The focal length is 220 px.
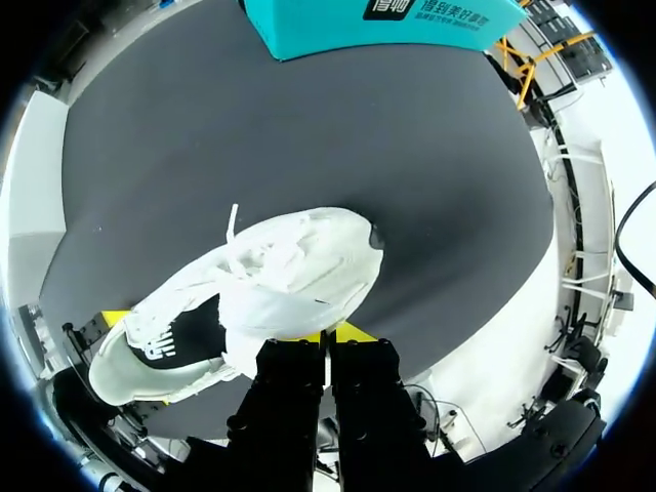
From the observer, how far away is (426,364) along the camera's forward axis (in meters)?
0.224

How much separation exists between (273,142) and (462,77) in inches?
11.45

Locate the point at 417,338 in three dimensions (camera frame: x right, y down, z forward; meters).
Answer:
(0.101, 0.111, 0.217)

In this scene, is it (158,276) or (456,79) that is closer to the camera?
(158,276)

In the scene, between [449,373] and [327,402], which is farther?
[449,373]

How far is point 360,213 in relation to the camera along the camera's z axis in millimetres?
197

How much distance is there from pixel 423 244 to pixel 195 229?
0.226m

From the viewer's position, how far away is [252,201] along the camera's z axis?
18.4 cm

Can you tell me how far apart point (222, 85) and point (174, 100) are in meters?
0.063

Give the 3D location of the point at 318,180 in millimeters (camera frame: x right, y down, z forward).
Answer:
(-10, -55, 190)

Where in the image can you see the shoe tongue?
[251,328]

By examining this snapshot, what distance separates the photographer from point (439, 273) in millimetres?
213

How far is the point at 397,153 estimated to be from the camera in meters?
0.198

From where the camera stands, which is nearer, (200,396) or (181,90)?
(181,90)

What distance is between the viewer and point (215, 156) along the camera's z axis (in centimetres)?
17.6

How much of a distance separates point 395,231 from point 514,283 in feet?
0.766

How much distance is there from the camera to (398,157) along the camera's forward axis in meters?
0.198

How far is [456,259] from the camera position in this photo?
0.215 metres
